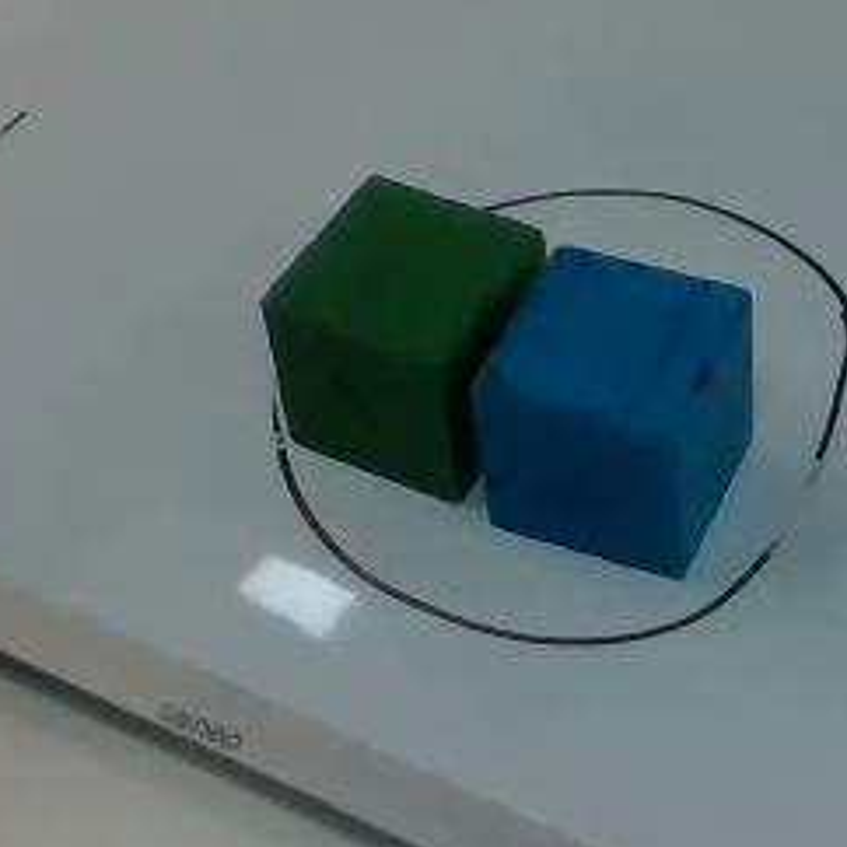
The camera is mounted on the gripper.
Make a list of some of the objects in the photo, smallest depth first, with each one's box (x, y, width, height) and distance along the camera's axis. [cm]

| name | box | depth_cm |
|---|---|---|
| blue cube | [472, 248, 284, 330] | 46.9 |
| green cube | [262, 178, 284, 322] | 49.0 |

